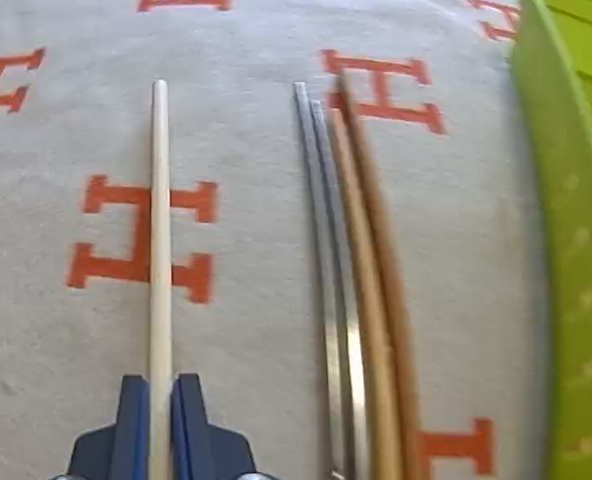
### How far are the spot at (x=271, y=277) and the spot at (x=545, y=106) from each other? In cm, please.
approx. 12.3cm

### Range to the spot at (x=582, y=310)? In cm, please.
approx. 12.9cm

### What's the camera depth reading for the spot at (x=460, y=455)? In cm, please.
approx. 12.8cm

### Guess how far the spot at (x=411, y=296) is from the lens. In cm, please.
approx. 15.3cm

